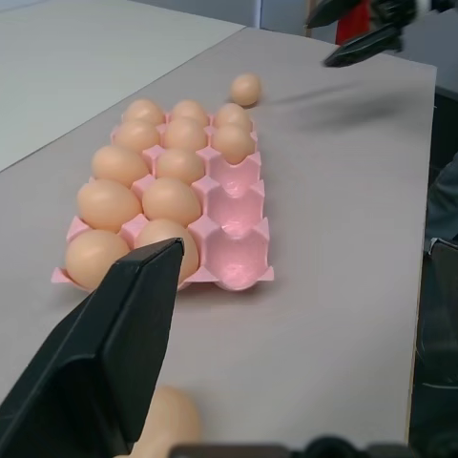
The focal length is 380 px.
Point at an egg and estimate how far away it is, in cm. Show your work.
Pixel: (107, 204)
Edge pixels: (85, 221), (125, 187)
Apparent size = sqrt((125 - 85)^2 + (221 - 187)^2) = 52 px
Actual size: about 3.5 cm
Depth = focal length * actual size / apparent size = 380 * 3.5 / 52 = 25.6 cm
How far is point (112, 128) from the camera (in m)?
0.402
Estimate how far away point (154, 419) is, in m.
0.164
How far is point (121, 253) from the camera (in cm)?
22.9
